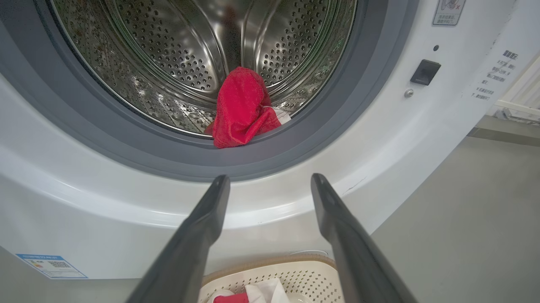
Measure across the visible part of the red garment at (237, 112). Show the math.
Actual span ≈ 8.7 cm
Endpoints: (222, 85), (251, 138)
Span in pixels = √((251 − 222)² + (138 − 85)²) = 60 px
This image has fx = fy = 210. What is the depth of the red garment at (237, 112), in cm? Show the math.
Distance from the camera = focal length × actual span / span in pixels = 210 × 8.7 / 60 = 30.4 cm
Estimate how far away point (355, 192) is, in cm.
29.4
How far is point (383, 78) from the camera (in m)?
0.20
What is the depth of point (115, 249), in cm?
32.2
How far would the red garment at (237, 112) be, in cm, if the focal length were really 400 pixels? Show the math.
Distance from the camera = focal length × actual span / span in pixels = 400 × 8.7 / 60 = 58.0 cm
